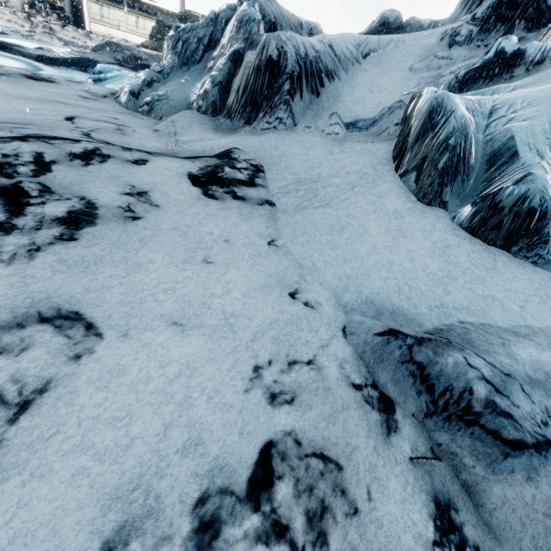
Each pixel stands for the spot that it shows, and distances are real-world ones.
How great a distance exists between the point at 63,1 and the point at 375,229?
44.3 metres

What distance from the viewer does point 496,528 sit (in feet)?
7.23

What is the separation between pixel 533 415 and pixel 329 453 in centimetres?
186

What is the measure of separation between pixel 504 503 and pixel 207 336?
2.88m

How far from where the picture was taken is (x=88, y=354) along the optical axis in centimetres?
235

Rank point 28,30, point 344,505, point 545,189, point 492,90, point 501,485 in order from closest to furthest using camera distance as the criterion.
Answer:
1. point 344,505
2. point 501,485
3. point 545,189
4. point 492,90
5. point 28,30

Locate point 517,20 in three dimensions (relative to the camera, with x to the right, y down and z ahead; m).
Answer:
(8.29, -8.73, 9.42)

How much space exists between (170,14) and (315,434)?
4920cm

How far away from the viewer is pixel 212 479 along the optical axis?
1.85 metres

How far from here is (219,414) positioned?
221 cm

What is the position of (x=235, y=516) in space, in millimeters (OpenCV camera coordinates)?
(-249, 1501, 1713)

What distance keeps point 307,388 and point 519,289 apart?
3.35 meters

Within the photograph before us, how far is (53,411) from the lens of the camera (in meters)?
1.97

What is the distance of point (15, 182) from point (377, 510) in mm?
5516

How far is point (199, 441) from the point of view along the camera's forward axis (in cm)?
203

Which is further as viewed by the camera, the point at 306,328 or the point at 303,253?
the point at 303,253

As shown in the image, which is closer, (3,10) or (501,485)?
(501,485)

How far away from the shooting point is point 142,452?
1909mm

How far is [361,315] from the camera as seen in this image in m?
3.48

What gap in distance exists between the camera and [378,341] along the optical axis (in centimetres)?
292

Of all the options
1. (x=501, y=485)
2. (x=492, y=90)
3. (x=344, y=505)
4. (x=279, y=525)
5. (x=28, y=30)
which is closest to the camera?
(x=279, y=525)

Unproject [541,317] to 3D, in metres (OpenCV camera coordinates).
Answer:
(3.24, 0.51, 3.37)
